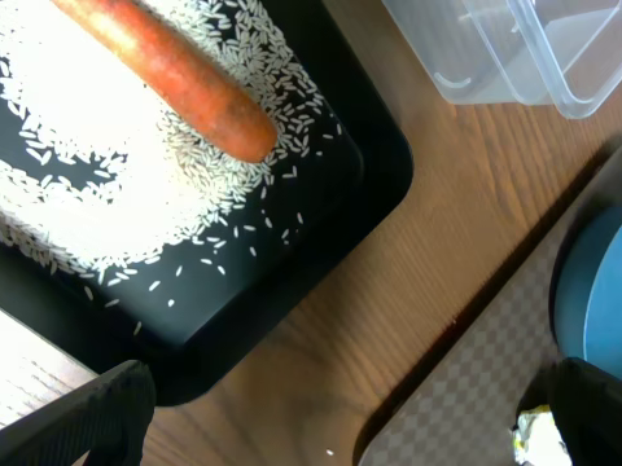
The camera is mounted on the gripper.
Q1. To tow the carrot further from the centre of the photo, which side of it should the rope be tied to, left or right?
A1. left

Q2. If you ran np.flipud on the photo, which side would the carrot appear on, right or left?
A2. left

